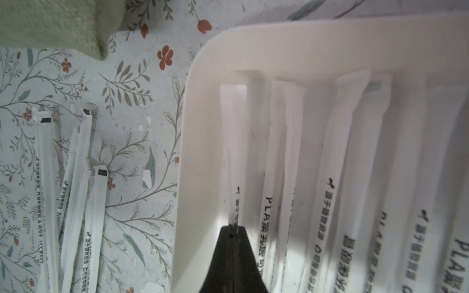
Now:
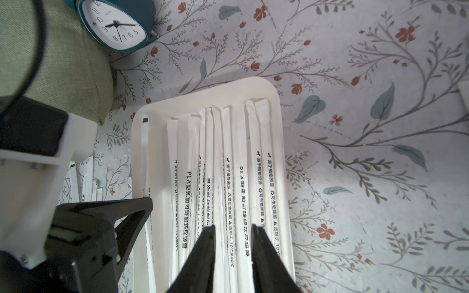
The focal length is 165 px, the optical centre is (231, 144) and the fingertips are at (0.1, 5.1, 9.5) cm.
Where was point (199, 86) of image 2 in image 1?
[360, 11]
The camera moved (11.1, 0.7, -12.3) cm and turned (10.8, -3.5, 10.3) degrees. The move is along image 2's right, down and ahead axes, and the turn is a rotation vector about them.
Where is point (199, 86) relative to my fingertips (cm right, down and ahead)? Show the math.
In image 1: (360, 11)
Lens distortion: small
With the camera's turn undone = (360, 11) rotated by (-10.8, 3.5, -10.3) degrees = (337, 33)
Shift in x = 337 − 199 = 138 px
Pixels from centre = 337 − 231 = 106 px
Depth = (focal length × move right − pixels from centre × move ahead) ÷ shift = (165 × 11.1 − 106 × (-12.3)) ÷ 138 = (1831.5 − (-1303.8)) ÷ 138 = 3135.3 ÷ 138 = 22.7 cm
Right of the camera ≈ -4.4 cm
Down from the camera ≈ -7.5 cm
From the fingertips = (right, down, depth) − fingertips = (-4.4, -7.5, 22.7) − (0.1, 5.1, 9.5) = (-4.5, -12.6, 13.2) cm
Would the fingertips close on that exact spot? no
